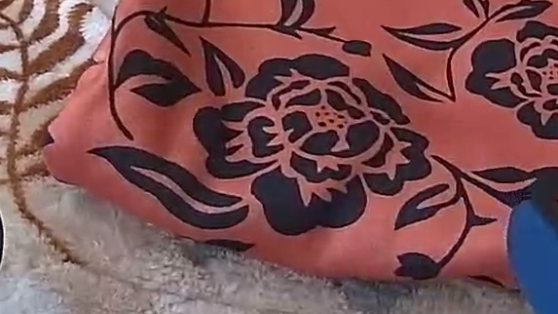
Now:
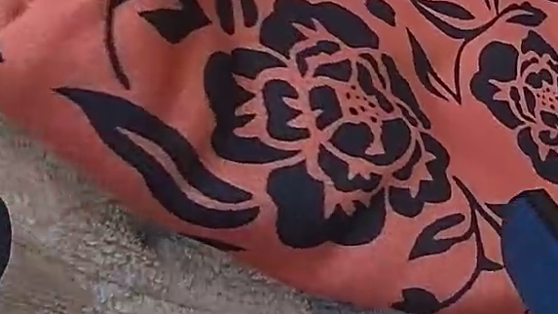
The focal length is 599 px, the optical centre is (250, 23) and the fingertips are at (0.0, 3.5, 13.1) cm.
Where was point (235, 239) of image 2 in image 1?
[241, 236]
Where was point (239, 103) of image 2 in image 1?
[228, 139]
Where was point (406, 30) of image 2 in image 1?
[382, 56]
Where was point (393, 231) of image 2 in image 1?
[376, 208]
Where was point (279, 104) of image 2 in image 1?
[260, 133]
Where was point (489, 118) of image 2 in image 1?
[486, 105]
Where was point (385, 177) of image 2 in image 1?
[355, 166]
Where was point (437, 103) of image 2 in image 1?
[427, 106]
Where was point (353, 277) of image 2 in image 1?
[349, 252]
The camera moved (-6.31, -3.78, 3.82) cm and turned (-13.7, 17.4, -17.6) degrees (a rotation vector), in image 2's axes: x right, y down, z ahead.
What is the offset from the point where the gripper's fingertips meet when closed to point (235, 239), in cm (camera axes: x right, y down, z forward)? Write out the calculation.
In image 1: (241, 236)
Lens distortion: small
Corrected for the turn = (241, 236) rotated by (13.7, -17.4, 17.6) degrees = (15, 53)
Shift in x = 15 − 235 = -220 px
Pixels from centre = 15 − 250 = -235 px
Depth = (focal length × move right − pixels from centre × move ahead) / shift = (599 × (-6.31) − (-235) × 3.82) / (-220) = (-3779.69 − (-897.7)) / (-220) = -2881.99 / (-220) = 13.1 cm
Right of the camera ≈ -0.4 cm
Down from the camera ≈ 4.9 cm
Offset = (right, down, depth) − fingertips = (-0.4, 4.9, 13.1) − (0.0, 3.5, 13.1) = (-0.4, 1.4, 0.0) cm
Would closing now pinch that exact spot? maybe
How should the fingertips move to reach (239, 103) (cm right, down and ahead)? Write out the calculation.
In image 1: (228, 139)
Lens distortion: small
Corrected for the turn = (228, 139) rotated by (13.7, -17.4, 17.6) degrees = (28, -43)
Shift in x = 28 − 239 = -211 px
Pixels from centre = 28 − 250 = -222 px
Depth = (focal length × move right − pixels from centre × move ahead) / shift = (599 × (-6.31) − (-222) × 3.82) / (-211) = (-3779.69 − (-848.04)) / (-211) = -2931.65 / (-211) = 13.9 cm
Right of the camera = (x − centre x) × depth / focal length = (239 − 250) × 13.9 / 599 = -0.3 cm
Down from the camera = (y − centre y) × depth / focal length = (103 − 23) × 13.9 / 599 = 1.9 cm
Offset = (right, down, depth) − fingertips = (-0.3, 1.9, 13.9) − (0.0, 3.5, 13.1) = (-0.3, -1.6, 0.8) cm
Would closing now pinch that exact spot? maybe
